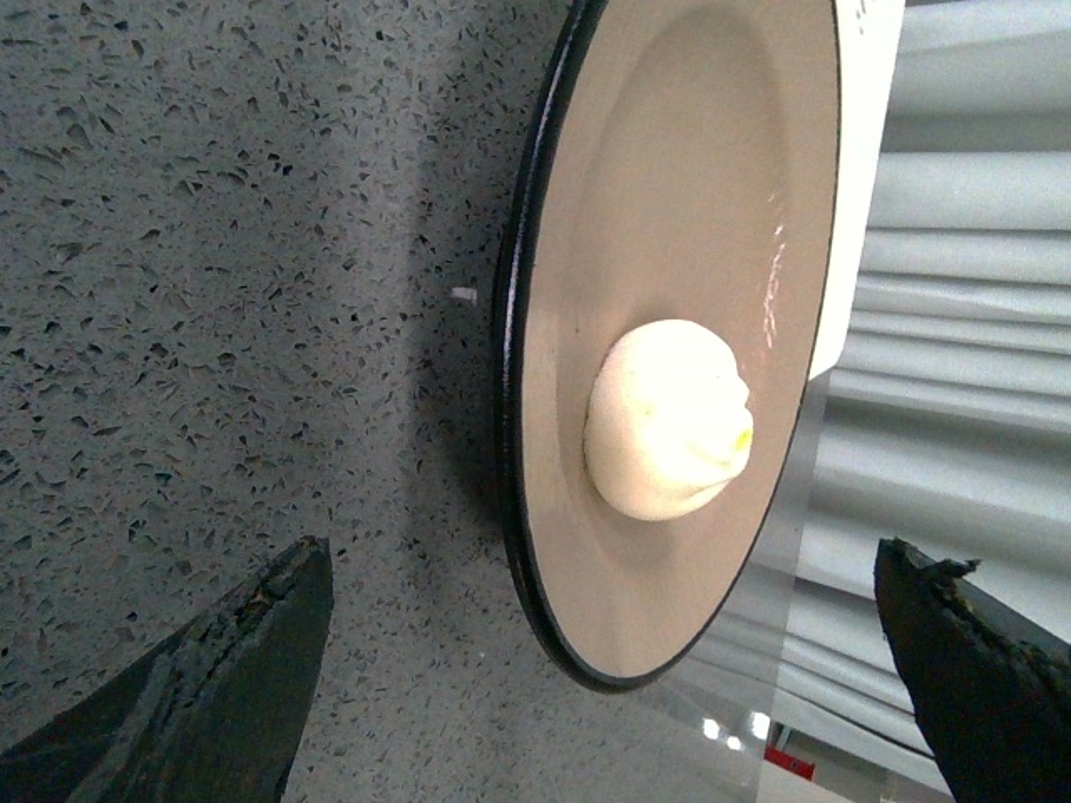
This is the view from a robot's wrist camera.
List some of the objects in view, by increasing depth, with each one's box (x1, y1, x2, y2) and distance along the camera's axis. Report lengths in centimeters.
1. beige plate: [495, 0, 838, 691]; 20.4 cm
2. white curtain: [773, 0, 1071, 790]; 58.5 cm

